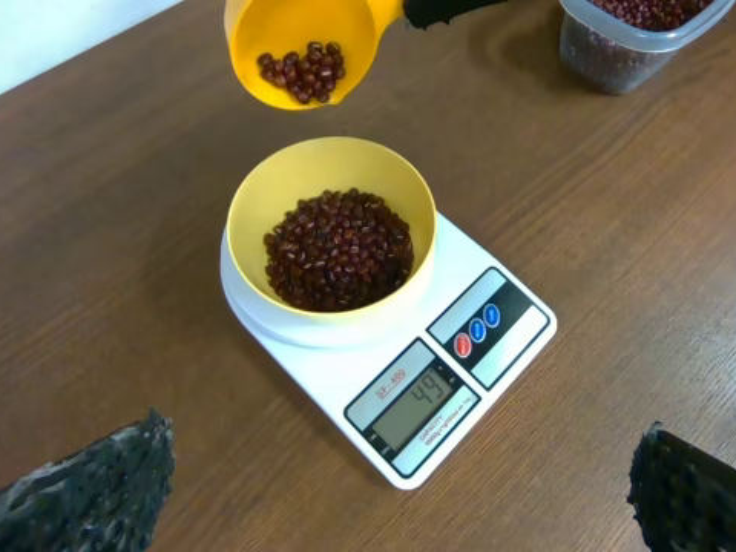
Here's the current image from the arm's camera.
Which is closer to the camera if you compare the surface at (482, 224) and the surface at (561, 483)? surface at (561, 483)
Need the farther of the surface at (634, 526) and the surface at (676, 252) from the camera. surface at (676, 252)
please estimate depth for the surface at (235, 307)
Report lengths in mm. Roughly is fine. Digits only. 332
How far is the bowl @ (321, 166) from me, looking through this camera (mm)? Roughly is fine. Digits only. 326
